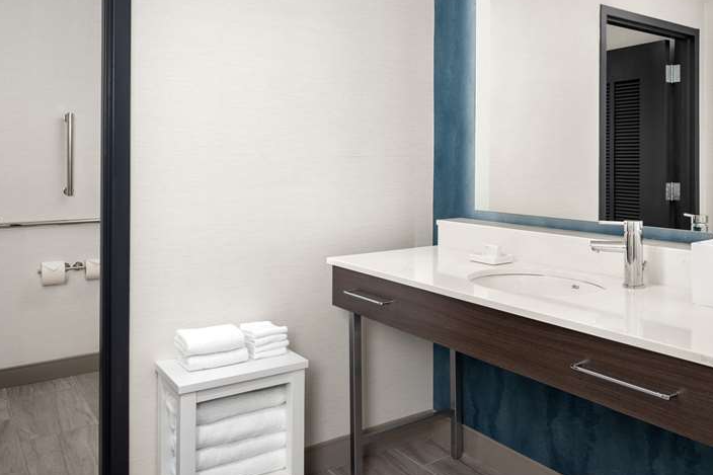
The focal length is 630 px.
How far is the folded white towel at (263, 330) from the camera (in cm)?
221.5
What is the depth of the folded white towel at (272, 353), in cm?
221.9
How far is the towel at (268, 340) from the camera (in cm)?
221.8
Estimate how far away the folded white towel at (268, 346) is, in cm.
221.9
